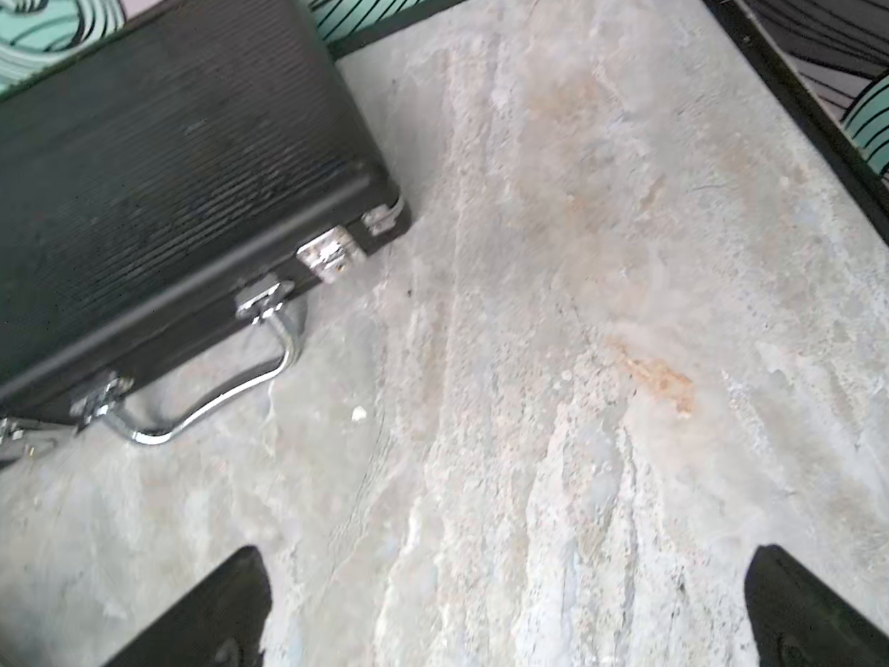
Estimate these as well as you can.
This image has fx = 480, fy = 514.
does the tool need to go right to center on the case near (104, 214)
No

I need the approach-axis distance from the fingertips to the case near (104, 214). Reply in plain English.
The gripper's remaining advance to be level with the case near (104, 214) is 200 mm.

